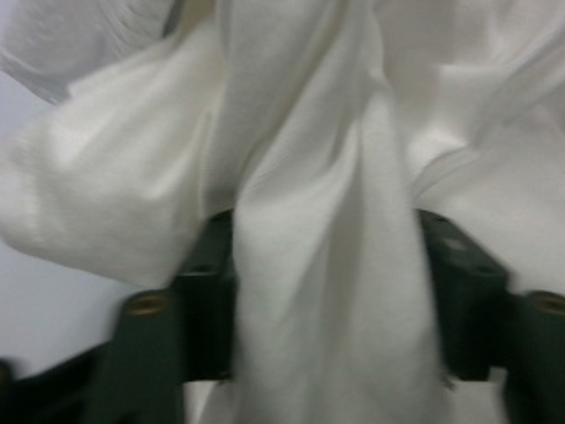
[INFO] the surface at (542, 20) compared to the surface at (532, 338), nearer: the surface at (532, 338)
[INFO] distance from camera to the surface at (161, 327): 6.2 cm
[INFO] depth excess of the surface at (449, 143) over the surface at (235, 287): 4.6 cm
